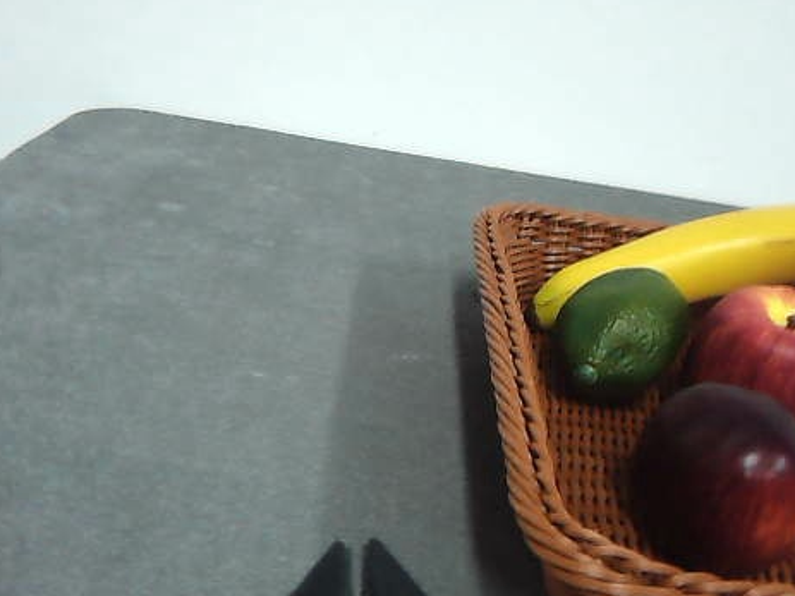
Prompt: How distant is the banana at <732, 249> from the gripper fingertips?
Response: 35.0 cm

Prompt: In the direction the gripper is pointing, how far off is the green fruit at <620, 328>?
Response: 22.7 cm

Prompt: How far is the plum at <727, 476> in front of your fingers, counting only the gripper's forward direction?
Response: 12.8 cm

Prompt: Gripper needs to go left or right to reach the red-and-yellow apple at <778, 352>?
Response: right

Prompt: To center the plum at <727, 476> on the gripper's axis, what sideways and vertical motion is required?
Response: right 12.2 cm; down 5.2 cm

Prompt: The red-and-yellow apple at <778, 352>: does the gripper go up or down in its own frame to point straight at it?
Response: down

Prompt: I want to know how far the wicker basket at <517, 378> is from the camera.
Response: 28.5 cm

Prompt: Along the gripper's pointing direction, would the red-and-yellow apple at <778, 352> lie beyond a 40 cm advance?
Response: no

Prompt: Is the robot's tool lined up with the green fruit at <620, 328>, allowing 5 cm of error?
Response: no

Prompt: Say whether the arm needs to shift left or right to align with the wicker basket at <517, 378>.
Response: right

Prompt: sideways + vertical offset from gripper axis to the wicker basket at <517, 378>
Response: right 5.7 cm; down 3.0 cm

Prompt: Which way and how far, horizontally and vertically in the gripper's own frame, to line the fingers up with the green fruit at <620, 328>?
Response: right 11.5 cm; down 3.0 cm

